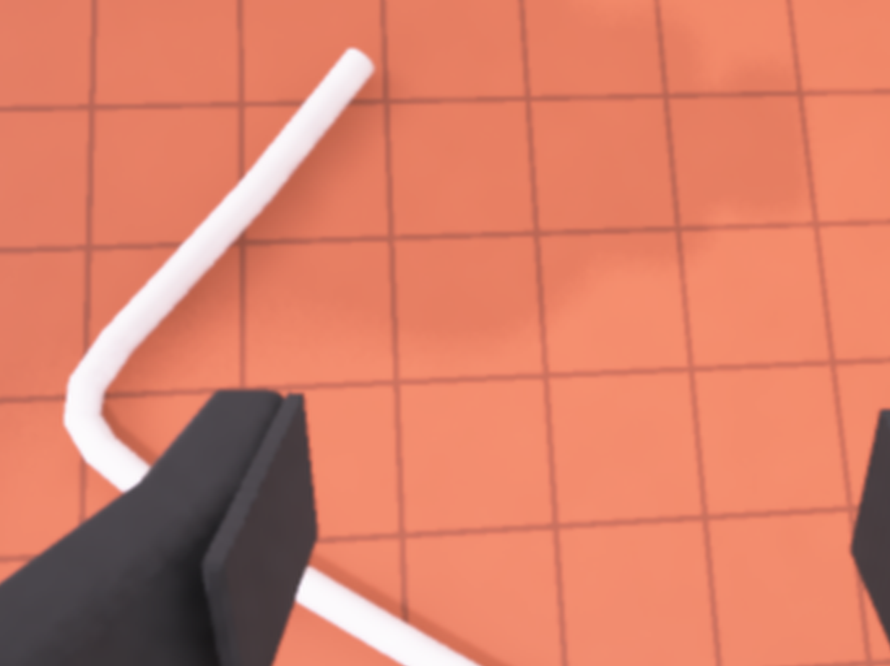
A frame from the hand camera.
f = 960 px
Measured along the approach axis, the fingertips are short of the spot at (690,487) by 8 cm.
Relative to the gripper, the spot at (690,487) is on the right.
